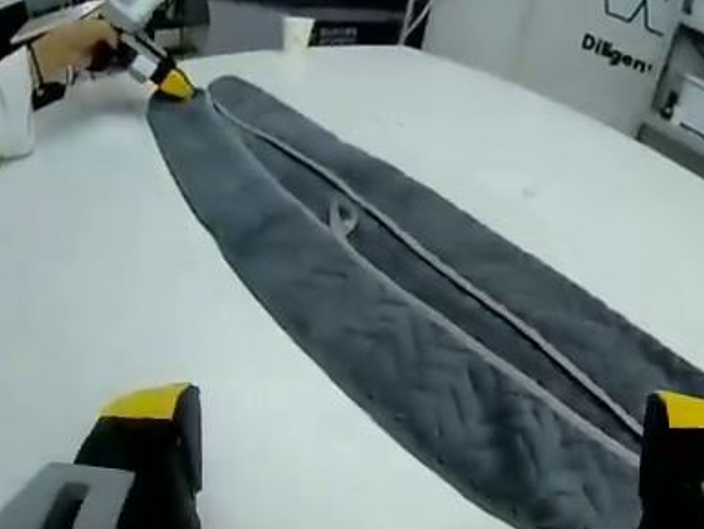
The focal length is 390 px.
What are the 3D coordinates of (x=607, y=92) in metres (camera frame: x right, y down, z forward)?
(1.617, -1.081, 1.922)

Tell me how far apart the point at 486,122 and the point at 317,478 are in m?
0.59

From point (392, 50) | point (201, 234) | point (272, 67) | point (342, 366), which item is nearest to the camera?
point (342, 366)

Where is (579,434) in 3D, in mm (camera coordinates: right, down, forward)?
(123, 101, 178)

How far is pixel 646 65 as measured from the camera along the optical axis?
5.410 feet

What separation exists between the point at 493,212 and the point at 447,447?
253 mm

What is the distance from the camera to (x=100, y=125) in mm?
419

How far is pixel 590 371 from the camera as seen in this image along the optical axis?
210mm

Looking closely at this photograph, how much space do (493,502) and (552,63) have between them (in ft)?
8.97

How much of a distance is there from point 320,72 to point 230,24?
7.769 feet

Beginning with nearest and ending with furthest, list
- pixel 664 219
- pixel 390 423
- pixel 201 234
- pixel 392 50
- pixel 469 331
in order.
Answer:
pixel 390 423, pixel 469 331, pixel 201 234, pixel 664 219, pixel 392 50

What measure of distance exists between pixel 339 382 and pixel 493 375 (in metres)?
0.09

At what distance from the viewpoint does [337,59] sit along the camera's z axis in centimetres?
80.1

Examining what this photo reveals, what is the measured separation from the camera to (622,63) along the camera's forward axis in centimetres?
176.3

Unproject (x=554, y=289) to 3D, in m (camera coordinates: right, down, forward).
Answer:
(0.150, 0.022, 0.265)

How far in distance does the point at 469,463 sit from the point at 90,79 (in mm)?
827

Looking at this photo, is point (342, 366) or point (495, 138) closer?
point (342, 366)

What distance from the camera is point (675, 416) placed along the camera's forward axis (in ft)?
0.24

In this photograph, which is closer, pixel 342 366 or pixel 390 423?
pixel 390 423

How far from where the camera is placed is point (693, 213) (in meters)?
0.45

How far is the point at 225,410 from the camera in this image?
0.18m

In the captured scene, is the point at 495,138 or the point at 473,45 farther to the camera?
the point at 473,45

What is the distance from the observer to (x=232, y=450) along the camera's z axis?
169mm
